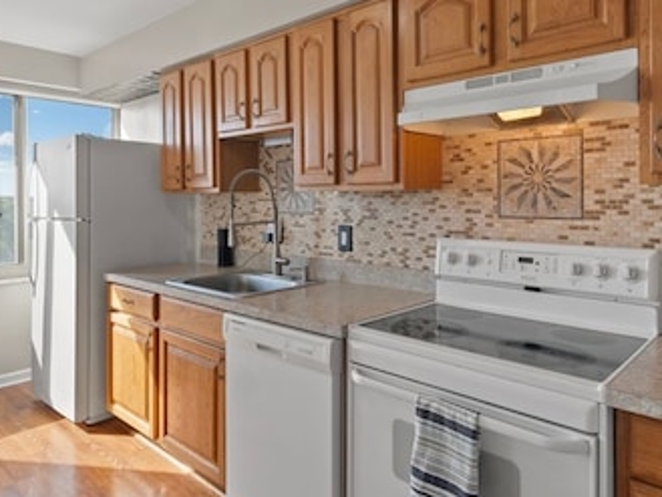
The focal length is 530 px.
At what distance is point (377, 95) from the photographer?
2096 mm

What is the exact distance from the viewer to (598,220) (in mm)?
1840

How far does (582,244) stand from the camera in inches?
73.7

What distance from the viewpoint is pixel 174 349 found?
2625 mm

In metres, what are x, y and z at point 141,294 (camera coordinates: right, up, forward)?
(-1.01, -0.23, 2.85)

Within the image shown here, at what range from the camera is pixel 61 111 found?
4.11 meters

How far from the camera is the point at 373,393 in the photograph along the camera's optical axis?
1.72 meters

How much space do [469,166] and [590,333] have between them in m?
0.79

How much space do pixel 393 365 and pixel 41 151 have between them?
2827 mm

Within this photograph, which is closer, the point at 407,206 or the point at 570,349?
the point at 570,349

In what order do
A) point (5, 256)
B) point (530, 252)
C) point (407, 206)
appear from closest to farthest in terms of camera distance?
point (530, 252) → point (407, 206) → point (5, 256)

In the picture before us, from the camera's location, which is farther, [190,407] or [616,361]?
[190,407]

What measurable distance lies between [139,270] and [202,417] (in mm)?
1127

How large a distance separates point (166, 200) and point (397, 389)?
237 cm

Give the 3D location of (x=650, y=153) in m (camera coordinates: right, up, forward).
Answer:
(0.88, 0.27, 1.46)

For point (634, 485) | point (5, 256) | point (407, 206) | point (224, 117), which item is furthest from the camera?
point (5, 256)

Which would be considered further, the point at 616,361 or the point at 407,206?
the point at 407,206

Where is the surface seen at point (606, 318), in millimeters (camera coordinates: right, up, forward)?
(879, -216, 1733)

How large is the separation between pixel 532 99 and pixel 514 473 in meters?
1.03

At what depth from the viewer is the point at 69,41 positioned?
3600 millimetres

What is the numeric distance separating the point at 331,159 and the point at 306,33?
600 millimetres

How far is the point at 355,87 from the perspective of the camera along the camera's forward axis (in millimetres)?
2178

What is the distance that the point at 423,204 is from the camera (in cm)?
234
